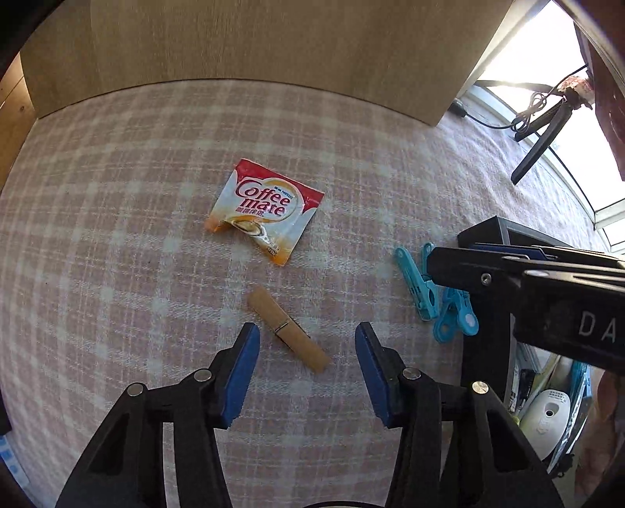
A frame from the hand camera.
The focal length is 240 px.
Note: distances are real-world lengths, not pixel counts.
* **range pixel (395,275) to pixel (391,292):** 0.013 m
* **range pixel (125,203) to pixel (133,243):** 0.035 m
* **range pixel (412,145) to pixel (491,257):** 0.150 m
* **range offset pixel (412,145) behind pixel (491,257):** 0.103 m
